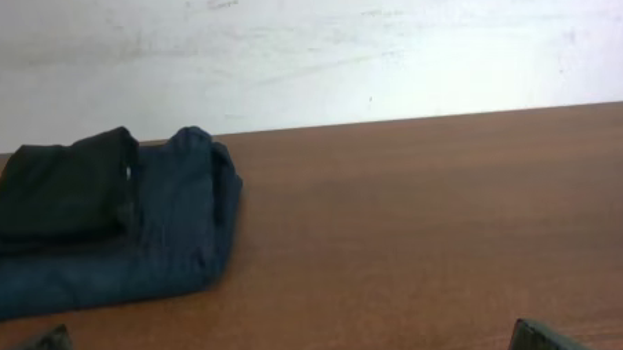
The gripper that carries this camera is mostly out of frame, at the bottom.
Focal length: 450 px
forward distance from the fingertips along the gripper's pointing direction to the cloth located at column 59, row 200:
25.4 centimetres
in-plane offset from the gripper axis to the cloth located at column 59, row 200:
Left by 19.4 centimetres, down by 10.0 centimetres
